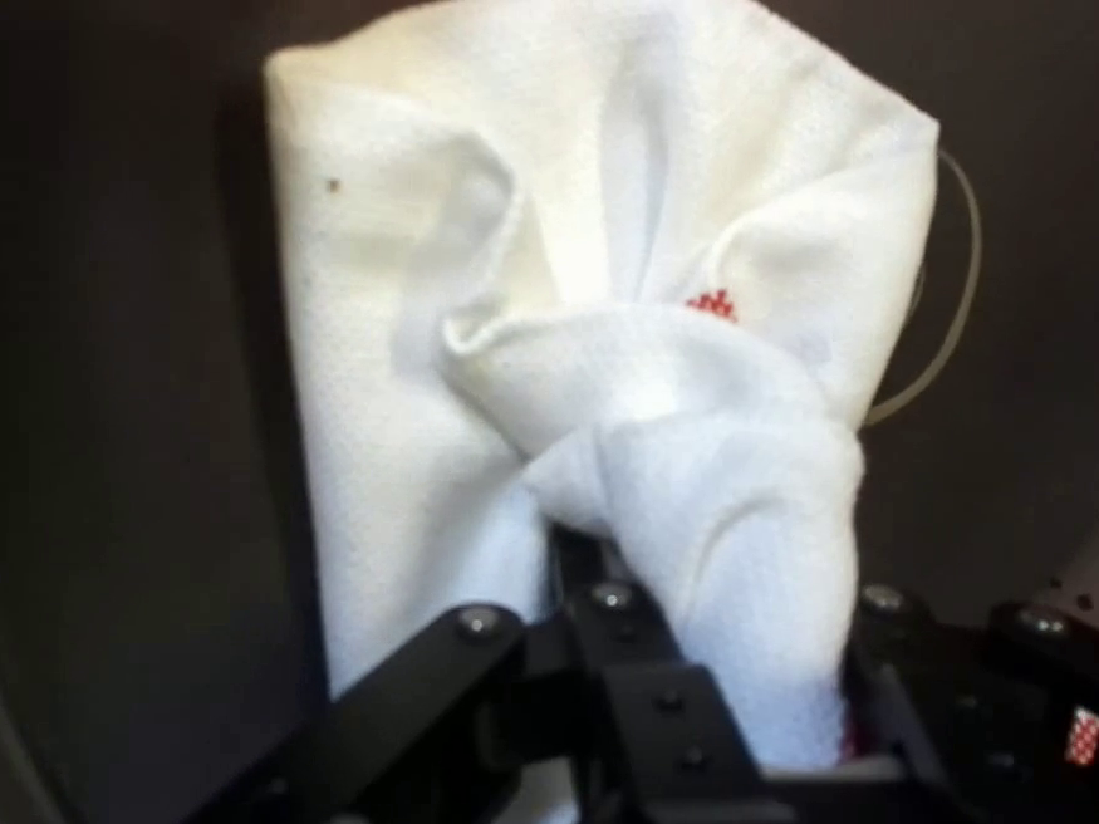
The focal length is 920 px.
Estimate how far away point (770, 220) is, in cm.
15.0
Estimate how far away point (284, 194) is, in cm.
13.7
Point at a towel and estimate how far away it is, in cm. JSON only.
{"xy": [608, 186], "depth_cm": 15.2}
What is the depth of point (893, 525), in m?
0.215
